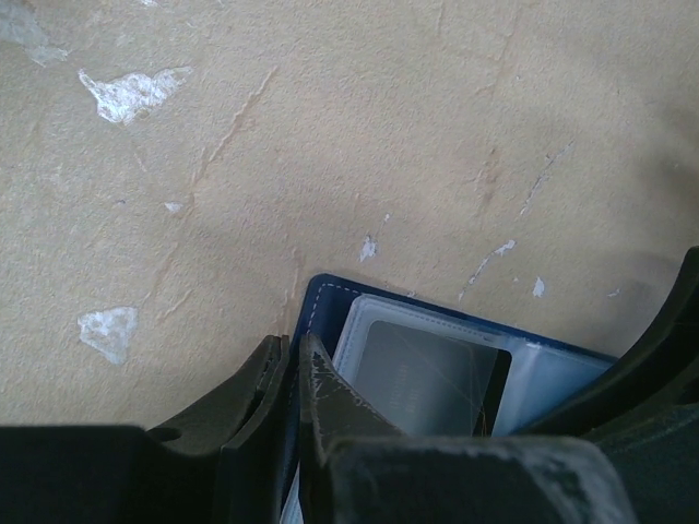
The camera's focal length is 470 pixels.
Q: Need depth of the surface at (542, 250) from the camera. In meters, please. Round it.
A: 0.18 m
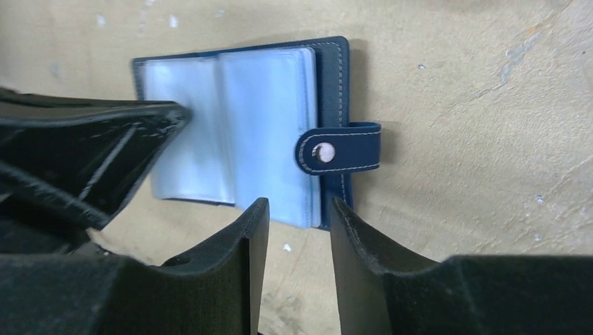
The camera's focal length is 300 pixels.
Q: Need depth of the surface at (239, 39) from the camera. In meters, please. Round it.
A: 0.17 m
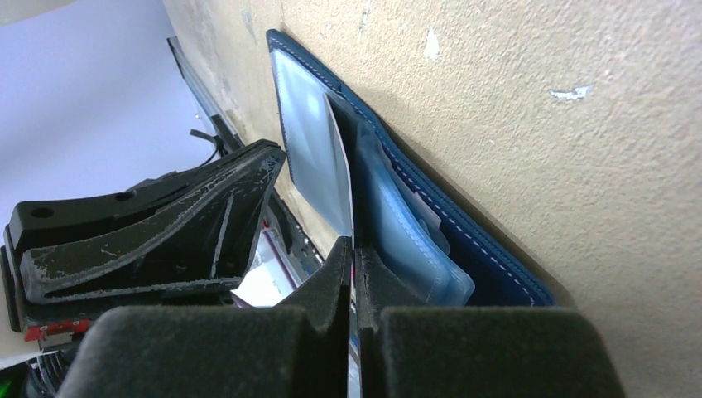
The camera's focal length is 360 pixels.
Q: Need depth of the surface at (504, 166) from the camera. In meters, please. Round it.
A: 0.09 m
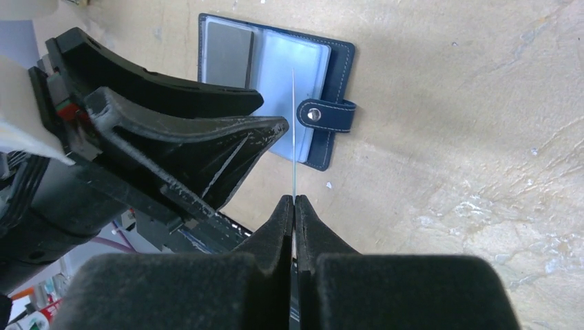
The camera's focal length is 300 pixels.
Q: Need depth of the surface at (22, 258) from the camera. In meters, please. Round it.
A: 0.15 m
